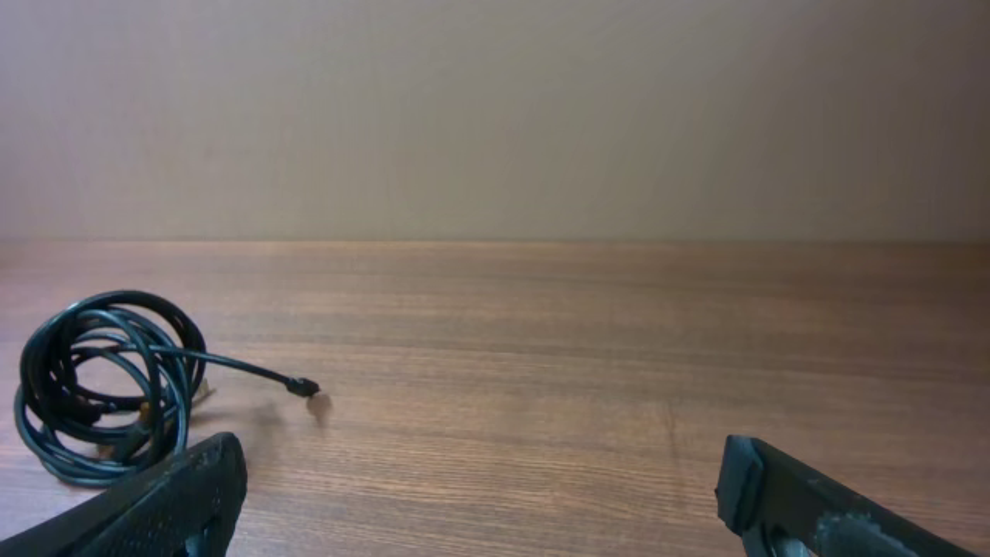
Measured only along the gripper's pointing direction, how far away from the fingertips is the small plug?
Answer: About 23.8 centimeters.
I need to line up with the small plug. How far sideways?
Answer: Left: 14.3 centimeters.
